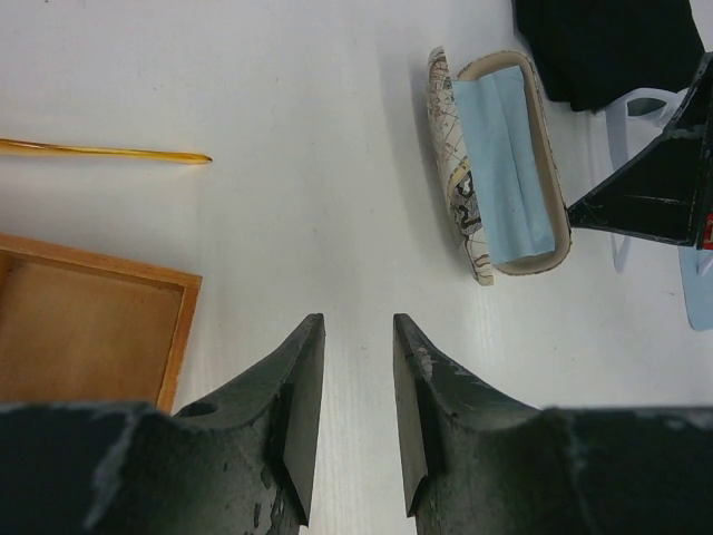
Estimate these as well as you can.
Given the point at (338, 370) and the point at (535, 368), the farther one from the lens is the point at (535, 368).
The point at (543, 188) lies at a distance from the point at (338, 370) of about 187mm.
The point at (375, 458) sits 274mm from the camera.
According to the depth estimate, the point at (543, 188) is 301mm from the camera.
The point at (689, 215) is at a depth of 244mm.
